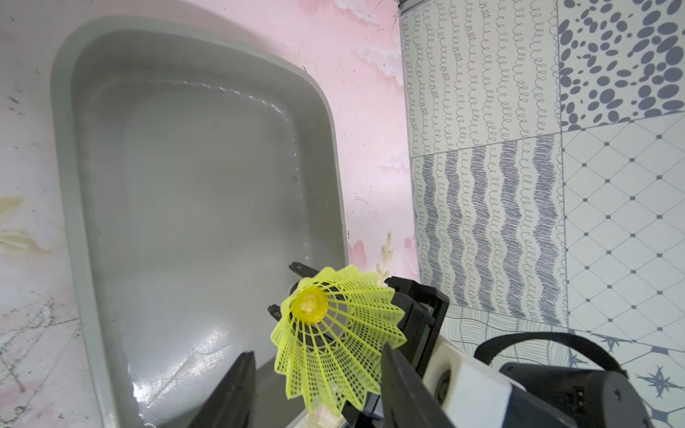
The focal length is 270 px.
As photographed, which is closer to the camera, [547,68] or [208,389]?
[208,389]

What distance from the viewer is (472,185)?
0.639 metres

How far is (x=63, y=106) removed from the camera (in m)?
0.147

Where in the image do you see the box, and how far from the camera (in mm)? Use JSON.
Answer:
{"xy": [62, 166], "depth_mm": 146}

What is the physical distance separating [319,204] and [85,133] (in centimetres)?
23.6

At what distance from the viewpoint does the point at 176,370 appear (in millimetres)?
247

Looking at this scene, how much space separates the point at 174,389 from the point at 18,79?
262mm

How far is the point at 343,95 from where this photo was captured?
1.483ft

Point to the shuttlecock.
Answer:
(332, 343)

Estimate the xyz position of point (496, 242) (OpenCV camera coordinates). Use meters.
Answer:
(0.331, 0.057, 0.626)

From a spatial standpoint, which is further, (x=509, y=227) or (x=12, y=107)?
(x=509, y=227)

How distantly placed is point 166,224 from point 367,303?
0.199 m

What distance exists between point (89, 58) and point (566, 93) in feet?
2.213

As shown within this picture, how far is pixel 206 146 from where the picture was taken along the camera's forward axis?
0.886 feet

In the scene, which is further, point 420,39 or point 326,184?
point 420,39

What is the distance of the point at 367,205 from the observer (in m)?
0.500

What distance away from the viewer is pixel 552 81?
53.2 cm

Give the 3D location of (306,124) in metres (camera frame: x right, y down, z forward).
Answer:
(-0.047, -0.105, 0.342)

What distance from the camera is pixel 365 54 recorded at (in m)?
0.503
